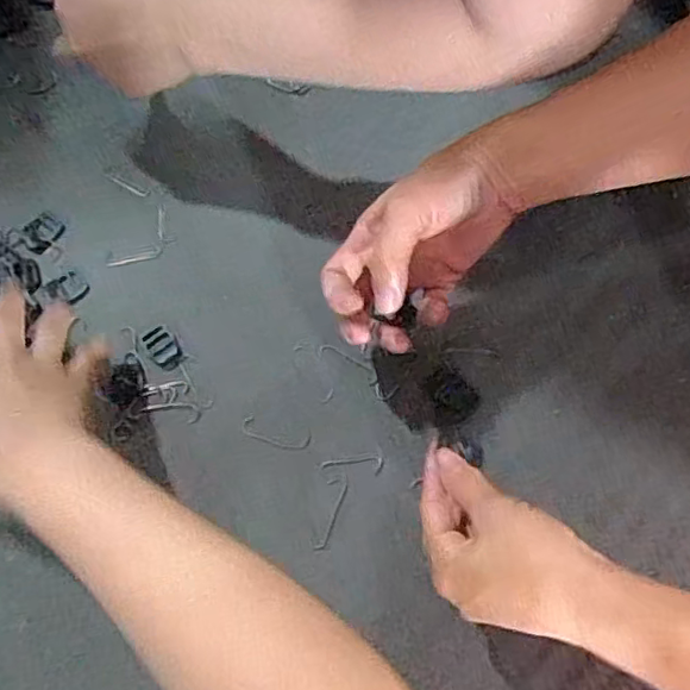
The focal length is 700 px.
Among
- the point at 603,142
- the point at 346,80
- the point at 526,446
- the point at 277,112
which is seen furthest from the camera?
the point at 277,112

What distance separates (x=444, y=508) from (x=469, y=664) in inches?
4.50

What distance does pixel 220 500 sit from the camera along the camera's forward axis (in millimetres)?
437

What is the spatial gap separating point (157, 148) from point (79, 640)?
1.102ft

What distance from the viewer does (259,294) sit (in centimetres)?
48.8

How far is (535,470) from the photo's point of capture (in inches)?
17.90

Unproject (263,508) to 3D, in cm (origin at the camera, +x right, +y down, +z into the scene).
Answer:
(-5.1, 10.3, 43.7)

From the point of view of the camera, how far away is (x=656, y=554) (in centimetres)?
43.1

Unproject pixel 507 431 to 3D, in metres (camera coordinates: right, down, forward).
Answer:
(0.108, 0.057, 0.464)

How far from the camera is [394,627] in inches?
16.66

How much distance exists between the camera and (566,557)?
0.318m

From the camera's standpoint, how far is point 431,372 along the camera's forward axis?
0.469 meters

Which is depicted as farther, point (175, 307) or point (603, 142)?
point (175, 307)

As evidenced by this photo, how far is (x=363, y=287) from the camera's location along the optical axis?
15.63 inches

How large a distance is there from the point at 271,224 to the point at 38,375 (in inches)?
7.79

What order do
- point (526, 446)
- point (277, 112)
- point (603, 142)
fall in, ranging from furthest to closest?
1. point (277, 112)
2. point (526, 446)
3. point (603, 142)

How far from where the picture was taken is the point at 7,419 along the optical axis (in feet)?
1.166

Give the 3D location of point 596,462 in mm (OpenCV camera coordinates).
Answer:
(165, 77, 458)

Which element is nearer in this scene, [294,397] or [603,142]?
[603,142]

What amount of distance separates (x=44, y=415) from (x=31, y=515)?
0.206 feet

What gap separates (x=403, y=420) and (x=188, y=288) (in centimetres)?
17.5

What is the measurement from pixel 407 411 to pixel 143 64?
27.2 centimetres
